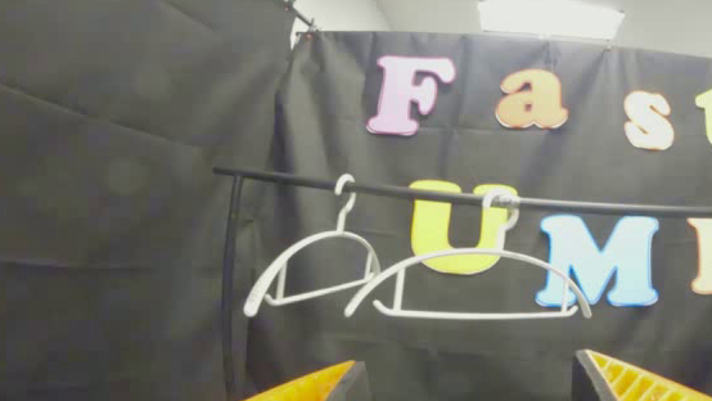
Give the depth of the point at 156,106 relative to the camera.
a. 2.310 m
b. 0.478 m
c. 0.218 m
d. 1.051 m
d.
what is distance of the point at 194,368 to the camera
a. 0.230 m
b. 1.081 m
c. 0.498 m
b.
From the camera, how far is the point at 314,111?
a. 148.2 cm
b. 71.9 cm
a.
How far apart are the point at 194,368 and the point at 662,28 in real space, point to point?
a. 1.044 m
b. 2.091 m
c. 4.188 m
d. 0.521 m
c.
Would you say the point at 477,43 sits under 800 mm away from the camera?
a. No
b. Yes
a.
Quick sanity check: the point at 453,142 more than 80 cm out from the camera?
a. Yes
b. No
a.
